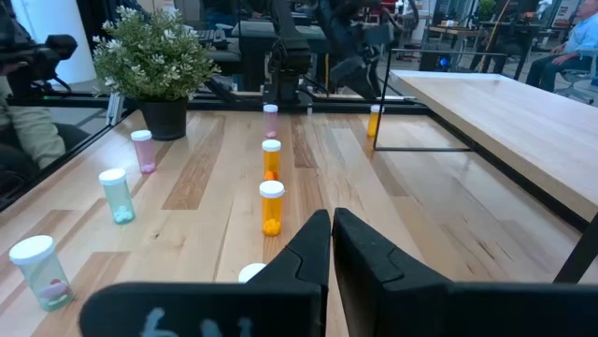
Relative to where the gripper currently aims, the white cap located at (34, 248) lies 8.7 in left and 3.2 in down.
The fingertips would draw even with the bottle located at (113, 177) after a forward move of 8.3 in.
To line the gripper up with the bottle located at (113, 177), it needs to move 8.7 in left.
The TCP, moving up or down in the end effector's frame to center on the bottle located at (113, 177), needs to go 2.7 in down.
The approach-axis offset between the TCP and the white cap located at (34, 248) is 3.9 in.
